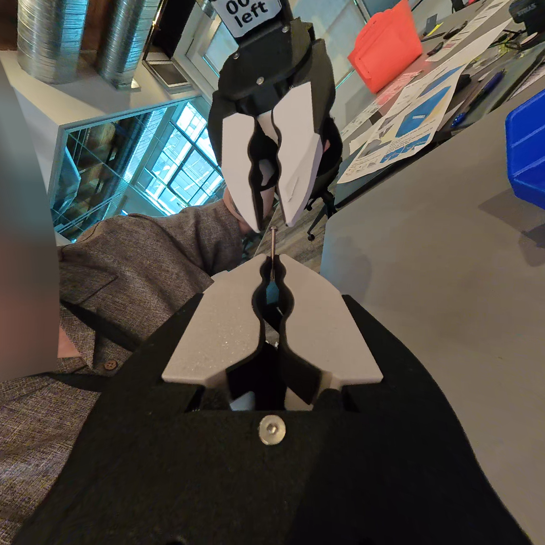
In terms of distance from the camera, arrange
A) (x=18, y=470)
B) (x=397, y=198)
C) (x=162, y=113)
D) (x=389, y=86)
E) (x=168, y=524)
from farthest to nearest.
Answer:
(x=162, y=113) → (x=389, y=86) → (x=397, y=198) → (x=18, y=470) → (x=168, y=524)

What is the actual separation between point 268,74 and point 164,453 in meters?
0.205

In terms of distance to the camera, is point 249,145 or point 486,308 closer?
point 249,145

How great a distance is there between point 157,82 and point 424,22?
13.131 ft

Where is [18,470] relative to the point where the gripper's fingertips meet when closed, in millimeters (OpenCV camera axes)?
(-200, 165, 36)

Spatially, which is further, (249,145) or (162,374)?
(249,145)

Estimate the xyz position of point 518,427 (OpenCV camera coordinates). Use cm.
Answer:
(15.7, 9.9, 14.6)

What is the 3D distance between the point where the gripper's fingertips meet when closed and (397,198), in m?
0.375

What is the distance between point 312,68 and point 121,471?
20.6 cm

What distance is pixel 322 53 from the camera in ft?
0.481

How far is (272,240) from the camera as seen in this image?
0.160 meters

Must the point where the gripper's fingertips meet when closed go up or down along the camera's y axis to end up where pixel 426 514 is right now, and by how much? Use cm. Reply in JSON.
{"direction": "down", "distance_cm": 5.0}

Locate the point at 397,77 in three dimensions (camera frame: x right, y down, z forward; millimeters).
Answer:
(708, -1106, 1298)

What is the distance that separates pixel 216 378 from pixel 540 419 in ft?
0.681

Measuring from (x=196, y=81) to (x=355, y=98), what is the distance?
11.300 ft

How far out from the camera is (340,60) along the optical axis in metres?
3.721

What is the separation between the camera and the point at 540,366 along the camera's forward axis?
6.17 inches

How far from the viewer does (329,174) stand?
5.987 feet

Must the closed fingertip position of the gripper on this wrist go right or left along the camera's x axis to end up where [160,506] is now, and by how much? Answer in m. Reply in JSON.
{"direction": "left", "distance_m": 0.019}

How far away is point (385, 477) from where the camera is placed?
43 mm

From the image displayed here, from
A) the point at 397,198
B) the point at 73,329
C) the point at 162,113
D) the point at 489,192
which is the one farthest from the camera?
the point at 162,113

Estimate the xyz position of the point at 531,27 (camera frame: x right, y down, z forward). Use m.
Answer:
(0.568, -0.538, 0.502)

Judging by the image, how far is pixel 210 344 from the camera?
0.243 ft

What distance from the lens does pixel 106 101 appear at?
265.7 centimetres

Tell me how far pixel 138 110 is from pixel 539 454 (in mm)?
4036

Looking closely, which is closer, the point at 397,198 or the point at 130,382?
the point at 130,382

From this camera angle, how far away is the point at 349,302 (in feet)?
0.302
